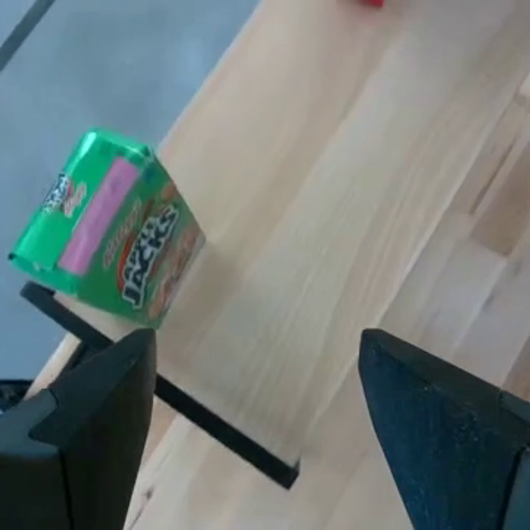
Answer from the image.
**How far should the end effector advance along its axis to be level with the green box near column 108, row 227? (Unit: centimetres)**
10.7 cm

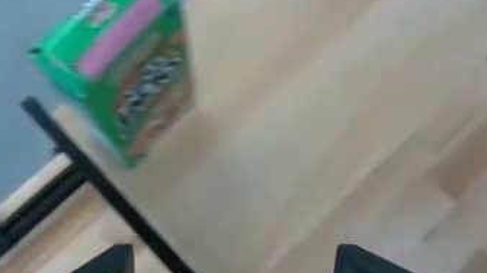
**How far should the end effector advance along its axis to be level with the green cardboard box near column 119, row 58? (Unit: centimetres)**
14.5 cm

